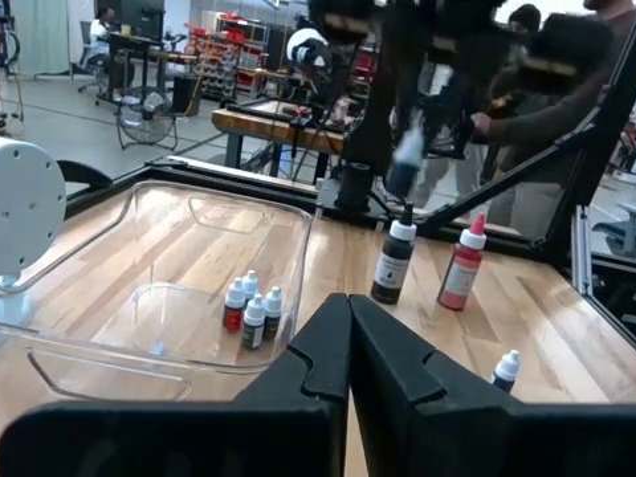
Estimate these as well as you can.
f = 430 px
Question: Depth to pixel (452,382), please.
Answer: Measured from the camera, pixel (452,382) is 63 millimeters away.

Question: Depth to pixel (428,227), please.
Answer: Measured from the camera, pixel (428,227) is 751 millimeters away.

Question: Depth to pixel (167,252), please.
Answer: Measured from the camera, pixel (167,252) is 518 millimeters away.

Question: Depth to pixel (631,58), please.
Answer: Measured from the camera, pixel (631,58) is 627 millimeters away.

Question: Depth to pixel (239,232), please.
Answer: Measured from the camera, pixel (239,232) is 618 millimeters away.

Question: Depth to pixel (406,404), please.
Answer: Measured from the camera, pixel (406,404) is 61 millimeters away.

